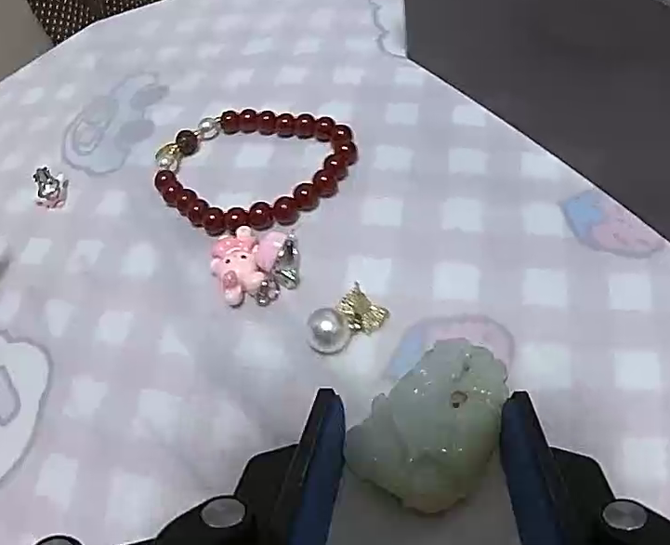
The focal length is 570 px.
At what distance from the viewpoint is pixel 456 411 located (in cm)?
11.9

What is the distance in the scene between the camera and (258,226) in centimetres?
17.3

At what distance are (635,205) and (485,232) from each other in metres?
0.047

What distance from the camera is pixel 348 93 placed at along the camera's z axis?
0.697 ft

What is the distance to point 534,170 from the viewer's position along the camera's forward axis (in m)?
0.174

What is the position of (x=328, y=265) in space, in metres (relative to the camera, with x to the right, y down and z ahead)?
(-0.002, -0.002, 0.163)

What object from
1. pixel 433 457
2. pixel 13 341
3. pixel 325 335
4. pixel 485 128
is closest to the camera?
pixel 433 457

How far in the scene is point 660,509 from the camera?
105 mm

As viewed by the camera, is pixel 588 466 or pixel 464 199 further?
pixel 464 199

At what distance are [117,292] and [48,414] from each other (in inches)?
1.72

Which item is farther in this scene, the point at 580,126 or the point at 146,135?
the point at 146,135

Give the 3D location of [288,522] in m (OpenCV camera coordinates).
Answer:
(-0.008, 0.036, 0.078)

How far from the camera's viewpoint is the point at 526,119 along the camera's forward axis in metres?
0.179

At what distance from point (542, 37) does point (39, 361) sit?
18.0 centimetres

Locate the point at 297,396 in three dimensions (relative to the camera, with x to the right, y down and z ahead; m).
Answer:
(-0.010, 0.031, 0.140)

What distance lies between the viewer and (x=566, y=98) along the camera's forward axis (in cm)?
15.7

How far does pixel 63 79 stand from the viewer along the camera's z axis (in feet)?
0.862

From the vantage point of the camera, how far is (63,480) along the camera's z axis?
134mm

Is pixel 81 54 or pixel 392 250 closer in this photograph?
pixel 392 250

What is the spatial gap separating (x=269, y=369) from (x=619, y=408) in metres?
0.087

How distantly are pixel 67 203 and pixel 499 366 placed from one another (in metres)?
0.165

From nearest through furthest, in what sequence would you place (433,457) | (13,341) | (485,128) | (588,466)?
(588,466), (433,457), (13,341), (485,128)

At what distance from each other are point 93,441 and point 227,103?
0.139 m
